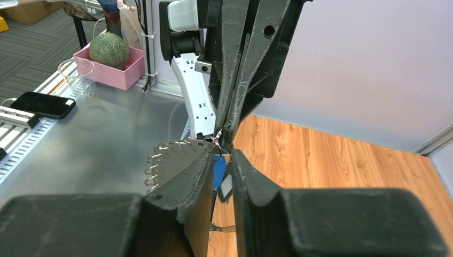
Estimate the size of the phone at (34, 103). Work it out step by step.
Actual size ~ 14.8 cm
Endpoints: (15, 100), (70, 110)
Size in pixels = sqrt((70 - 15)**2 + (110 - 100)**2) = 56 px
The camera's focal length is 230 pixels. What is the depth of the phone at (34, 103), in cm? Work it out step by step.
Distance = focal length * actual size / size in pixels = 230 * 14.8 / 56 = 60.8 cm
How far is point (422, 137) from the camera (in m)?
0.80
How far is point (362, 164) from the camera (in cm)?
72.1
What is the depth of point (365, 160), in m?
0.73
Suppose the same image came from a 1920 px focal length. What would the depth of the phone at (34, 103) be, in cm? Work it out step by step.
Distance = focal length * actual size / size in pixels = 1920 * 14.8 / 56 = 507.4 cm
